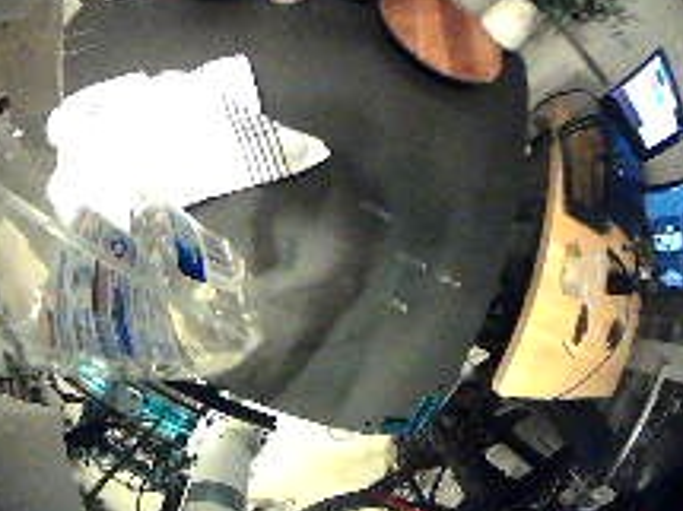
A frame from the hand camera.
The spot at [297, 179] and the spot at [211, 391]: distance?
A) 0.749 m B) 1.233 m C) 0.455 m

C

I'd like the distance from the camera to the spot at [331, 398].
A) 0.540 m B) 0.328 m C) 0.120 m D) 0.199 m

B

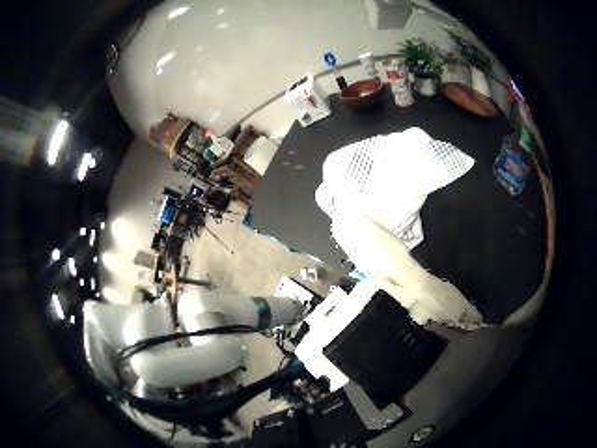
The spot at [189, 269] and the spot at [267, 243]: distance?
A) 3.076 m B) 1.764 m

A

I'd like the distance from the camera to the spot at [206, 219].
A) 6.449 m B) 3.453 m

B

